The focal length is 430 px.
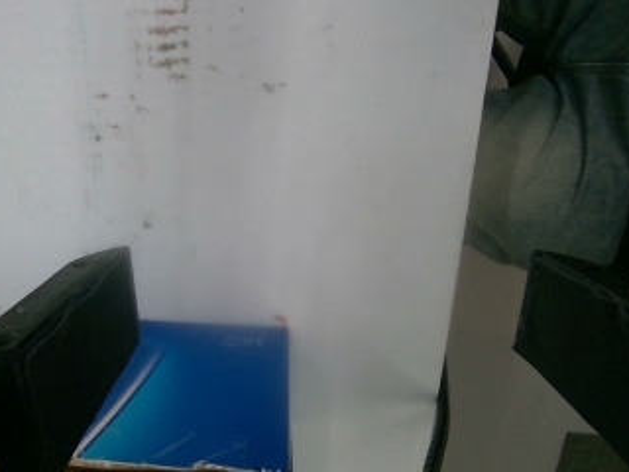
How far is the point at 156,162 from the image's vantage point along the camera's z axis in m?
0.33

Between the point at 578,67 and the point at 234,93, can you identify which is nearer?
the point at 234,93

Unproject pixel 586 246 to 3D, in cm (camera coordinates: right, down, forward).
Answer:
(28.2, 1.1, 46.3)

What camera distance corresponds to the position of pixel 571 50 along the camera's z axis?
462mm

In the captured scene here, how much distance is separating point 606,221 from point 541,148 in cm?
9.7

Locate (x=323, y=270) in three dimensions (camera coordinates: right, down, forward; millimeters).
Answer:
(7, 28, 355)

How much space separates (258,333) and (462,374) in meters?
0.96

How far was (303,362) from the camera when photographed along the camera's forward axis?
0.38 meters

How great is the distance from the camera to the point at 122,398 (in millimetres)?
255

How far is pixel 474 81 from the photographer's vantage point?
327mm

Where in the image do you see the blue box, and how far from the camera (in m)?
(205, 404), 0.256 m

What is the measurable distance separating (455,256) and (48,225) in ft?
1.09

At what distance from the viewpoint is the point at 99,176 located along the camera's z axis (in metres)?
0.32

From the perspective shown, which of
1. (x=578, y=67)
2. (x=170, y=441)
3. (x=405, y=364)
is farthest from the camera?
(x=578, y=67)

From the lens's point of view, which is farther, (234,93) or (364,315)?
(364,315)

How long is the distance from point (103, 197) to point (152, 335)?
0.12m

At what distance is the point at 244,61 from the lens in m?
0.31

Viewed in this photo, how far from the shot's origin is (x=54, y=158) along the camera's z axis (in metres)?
0.32
